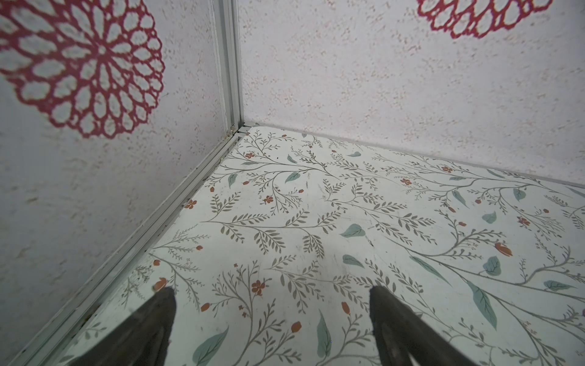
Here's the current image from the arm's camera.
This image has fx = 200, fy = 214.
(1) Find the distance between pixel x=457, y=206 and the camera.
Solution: Around 0.290 m.
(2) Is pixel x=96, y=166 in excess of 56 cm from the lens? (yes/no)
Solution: No.
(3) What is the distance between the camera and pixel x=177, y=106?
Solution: Around 0.341 m.
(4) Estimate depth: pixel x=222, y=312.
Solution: Around 0.189 m.
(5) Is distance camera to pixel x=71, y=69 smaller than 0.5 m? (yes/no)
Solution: Yes.
